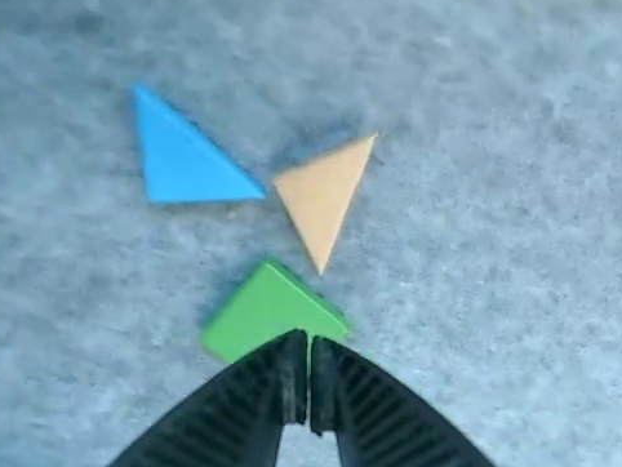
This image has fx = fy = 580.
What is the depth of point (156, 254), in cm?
18.5
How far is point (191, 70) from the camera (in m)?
0.172
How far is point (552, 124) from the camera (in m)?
0.181
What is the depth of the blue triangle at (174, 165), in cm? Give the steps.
True size: about 2.4 cm
Opposite edges: (147, 196), (202, 136)
Apparent size = sqrt((202 - 147)^2 + (196 - 136)^2) = 81 px
Depth = focal length * true size / apparent size = 580 * 2.4 / 81 = 17.2 cm
